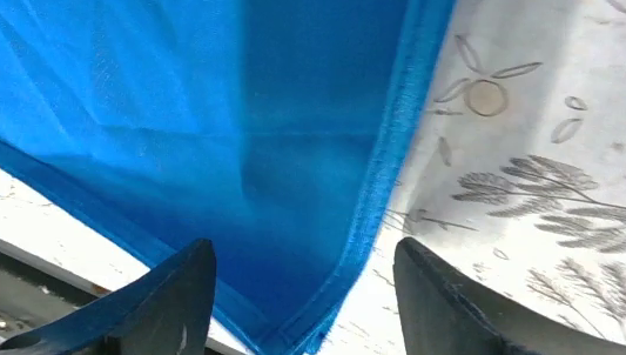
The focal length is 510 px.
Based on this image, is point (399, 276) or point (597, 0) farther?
point (399, 276)

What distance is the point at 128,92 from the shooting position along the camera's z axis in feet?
0.555

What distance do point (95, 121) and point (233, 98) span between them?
2.67 inches

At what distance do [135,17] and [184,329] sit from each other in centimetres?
9.2

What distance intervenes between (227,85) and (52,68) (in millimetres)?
78

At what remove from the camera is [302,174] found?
6.11 inches

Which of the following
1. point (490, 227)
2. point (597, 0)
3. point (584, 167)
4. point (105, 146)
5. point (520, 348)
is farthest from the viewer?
point (105, 146)

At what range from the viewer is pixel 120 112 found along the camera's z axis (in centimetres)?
17.7

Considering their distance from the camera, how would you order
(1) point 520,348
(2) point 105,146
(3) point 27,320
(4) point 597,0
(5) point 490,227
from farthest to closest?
1. (3) point 27,320
2. (2) point 105,146
3. (5) point 490,227
4. (4) point 597,0
5. (1) point 520,348

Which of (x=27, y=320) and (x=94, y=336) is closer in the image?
(x=94, y=336)

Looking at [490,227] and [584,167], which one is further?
[490,227]

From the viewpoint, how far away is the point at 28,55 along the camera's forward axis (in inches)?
7.22

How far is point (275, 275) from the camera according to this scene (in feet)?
0.616

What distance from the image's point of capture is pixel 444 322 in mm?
95

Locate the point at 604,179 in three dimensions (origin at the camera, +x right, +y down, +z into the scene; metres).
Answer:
(0.067, 0.000, 0.116)

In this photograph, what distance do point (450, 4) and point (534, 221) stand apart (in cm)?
6.0

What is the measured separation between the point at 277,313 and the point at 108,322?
117 mm

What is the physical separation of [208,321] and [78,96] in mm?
100

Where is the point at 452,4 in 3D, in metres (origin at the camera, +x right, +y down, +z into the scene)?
(0.030, -0.037, 0.108)

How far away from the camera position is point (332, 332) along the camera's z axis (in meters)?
0.203

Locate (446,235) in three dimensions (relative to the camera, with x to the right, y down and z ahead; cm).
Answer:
(3.9, 1.7, 14.7)

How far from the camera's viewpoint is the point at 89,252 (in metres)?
0.260

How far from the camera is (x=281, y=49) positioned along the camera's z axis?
0.435 ft
